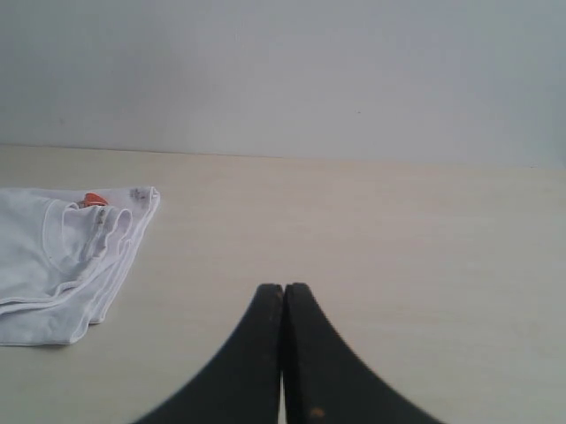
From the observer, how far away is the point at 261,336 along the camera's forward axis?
87 millimetres

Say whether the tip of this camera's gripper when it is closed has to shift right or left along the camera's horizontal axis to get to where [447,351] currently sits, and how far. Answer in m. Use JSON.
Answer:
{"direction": "right", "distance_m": 0.135}

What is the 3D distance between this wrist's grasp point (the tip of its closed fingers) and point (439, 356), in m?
0.284

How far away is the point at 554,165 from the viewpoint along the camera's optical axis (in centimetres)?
65.4

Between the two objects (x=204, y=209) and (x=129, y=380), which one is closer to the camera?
(x=129, y=380)

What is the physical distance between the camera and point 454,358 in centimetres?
35.3

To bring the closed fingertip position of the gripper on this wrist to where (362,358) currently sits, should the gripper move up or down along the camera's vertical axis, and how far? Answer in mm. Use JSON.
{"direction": "down", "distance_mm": 98}

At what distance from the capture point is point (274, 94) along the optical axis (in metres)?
0.614

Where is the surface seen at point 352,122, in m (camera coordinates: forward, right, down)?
(0.636, 0.103, -0.107)

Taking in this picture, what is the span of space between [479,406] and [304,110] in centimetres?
43.0

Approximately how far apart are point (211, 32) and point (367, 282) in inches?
14.54

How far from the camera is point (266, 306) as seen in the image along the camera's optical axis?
0.100 m

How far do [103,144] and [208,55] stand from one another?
0.231 metres

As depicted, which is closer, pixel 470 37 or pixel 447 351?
pixel 447 351

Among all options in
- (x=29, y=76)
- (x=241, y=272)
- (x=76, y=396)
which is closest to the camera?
(x=76, y=396)

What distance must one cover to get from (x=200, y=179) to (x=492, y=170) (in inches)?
16.85

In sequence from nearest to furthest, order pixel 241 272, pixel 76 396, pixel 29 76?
pixel 76 396 < pixel 241 272 < pixel 29 76

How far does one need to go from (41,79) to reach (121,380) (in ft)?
1.556

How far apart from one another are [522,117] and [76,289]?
23.30 inches

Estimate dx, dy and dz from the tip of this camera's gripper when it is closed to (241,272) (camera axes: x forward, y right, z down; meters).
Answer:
(0.318, -0.039, 0.046)

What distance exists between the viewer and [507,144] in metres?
0.637

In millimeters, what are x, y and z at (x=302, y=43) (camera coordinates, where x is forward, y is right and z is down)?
(566, 27, -197)

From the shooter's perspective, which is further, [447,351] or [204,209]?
[204,209]

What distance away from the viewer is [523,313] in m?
0.399

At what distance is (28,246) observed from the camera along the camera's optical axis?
1.459 ft

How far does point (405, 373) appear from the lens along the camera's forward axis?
1.108ft

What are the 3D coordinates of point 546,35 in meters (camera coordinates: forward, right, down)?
(0.539, 0.324, -0.196)
